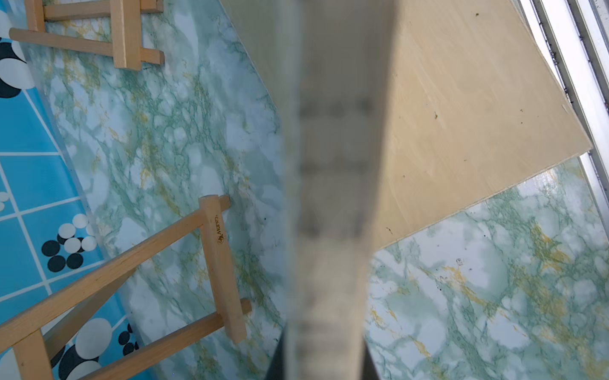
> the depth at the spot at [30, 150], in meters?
Maybe 0.488 meters.
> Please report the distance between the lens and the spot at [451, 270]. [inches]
Roughly 14.7 inches.
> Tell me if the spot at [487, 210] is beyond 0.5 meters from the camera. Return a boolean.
False
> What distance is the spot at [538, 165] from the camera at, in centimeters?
Roughly 31.2 centimeters from the viewpoint.
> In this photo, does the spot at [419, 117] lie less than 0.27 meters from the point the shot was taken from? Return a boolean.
False
